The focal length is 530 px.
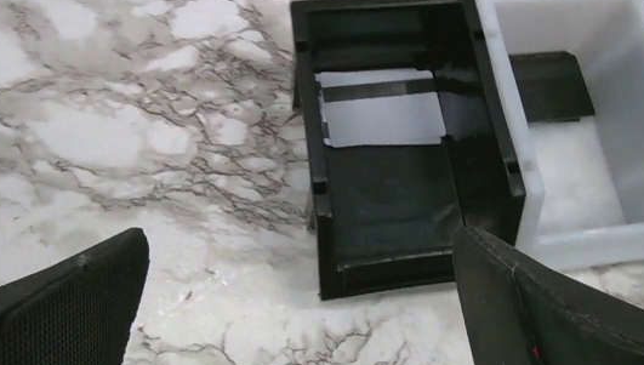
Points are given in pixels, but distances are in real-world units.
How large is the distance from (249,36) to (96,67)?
11.5 centimetres

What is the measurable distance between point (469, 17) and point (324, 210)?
157 millimetres

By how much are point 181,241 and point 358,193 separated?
12.4 cm

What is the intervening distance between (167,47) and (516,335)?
1.164ft

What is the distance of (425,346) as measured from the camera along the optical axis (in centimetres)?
34.3

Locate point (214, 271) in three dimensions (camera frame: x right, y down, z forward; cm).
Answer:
(-7.1, 5.8, 34.8)

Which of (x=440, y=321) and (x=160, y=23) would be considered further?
(x=160, y=23)

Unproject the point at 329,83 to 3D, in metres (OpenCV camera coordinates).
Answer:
(0.005, -0.073, 0.386)

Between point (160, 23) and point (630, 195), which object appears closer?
point (630, 195)

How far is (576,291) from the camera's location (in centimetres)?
9.5

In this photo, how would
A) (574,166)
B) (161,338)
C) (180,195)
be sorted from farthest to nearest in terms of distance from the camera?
(574,166), (180,195), (161,338)

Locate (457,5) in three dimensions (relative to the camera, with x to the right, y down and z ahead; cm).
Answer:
(8.7, -11.4, 33.4)

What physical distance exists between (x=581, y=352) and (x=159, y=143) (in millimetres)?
335

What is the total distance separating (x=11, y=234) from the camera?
0.345 meters

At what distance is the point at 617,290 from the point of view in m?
0.364

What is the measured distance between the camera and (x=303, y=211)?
364 mm

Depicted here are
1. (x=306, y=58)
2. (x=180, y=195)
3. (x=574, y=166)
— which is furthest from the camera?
(x=574, y=166)

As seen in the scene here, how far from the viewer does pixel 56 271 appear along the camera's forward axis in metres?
0.108

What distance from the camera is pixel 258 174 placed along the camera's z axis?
37.0 centimetres

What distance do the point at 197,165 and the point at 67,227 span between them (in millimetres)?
94

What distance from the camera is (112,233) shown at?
1.149 ft

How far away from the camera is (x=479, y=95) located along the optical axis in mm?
321
